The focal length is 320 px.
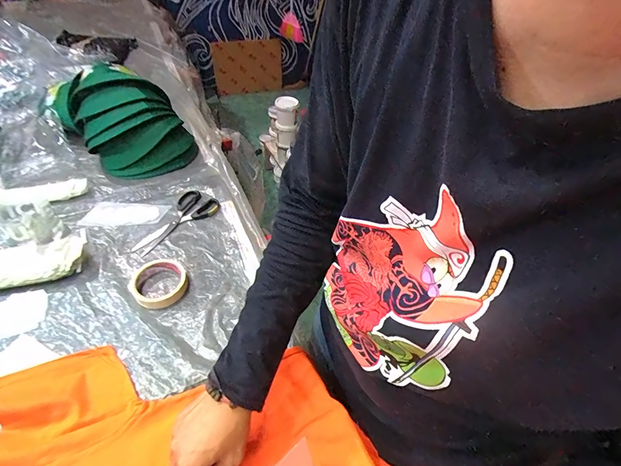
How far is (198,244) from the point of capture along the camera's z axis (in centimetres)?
67.4

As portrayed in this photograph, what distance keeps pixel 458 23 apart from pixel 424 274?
171 millimetres

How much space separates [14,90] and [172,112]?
1.538 feet

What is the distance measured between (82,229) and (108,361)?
327 mm

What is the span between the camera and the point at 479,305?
0.201 meters

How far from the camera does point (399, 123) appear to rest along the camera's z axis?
0.733 feet

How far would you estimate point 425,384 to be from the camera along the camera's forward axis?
10.50 inches

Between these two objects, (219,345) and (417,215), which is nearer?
(417,215)

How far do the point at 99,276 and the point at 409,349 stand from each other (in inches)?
23.31

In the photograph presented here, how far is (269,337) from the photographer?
384 mm

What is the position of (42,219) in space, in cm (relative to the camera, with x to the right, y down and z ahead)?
(-57.3, -2.9, 68.7)

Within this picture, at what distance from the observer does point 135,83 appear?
0.813 meters

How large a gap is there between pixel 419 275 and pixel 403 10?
0.190 m

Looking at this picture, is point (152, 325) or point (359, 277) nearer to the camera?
point (359, 277)

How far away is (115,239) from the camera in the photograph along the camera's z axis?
67.4 centimetres

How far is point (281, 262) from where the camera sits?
40.9cm

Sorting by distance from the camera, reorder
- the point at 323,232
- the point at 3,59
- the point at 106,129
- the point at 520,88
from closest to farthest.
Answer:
the point at 520,88, the point at 323,232, the point at 106,129, the point at 3,59

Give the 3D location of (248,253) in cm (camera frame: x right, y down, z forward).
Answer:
(-12.8, 4.2, 66.4)

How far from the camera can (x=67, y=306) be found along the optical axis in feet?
1.824

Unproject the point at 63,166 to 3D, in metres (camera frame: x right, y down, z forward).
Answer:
(-0.627, -0.167, 0.813)

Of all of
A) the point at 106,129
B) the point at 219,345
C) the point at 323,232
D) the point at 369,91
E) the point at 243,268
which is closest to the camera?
the point at 369,91
